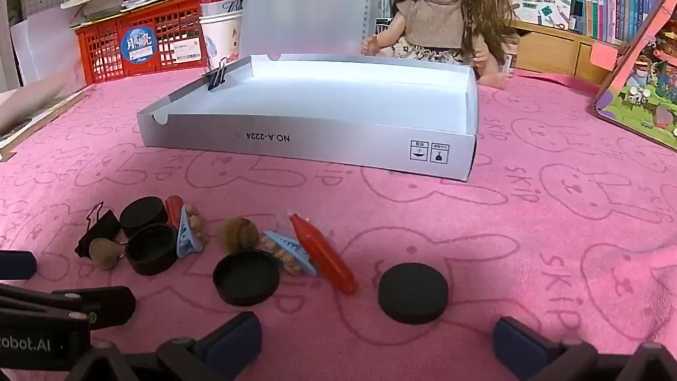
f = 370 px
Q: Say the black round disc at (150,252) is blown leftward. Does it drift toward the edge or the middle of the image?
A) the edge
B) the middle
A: A
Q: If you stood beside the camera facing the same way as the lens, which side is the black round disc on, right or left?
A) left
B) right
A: A
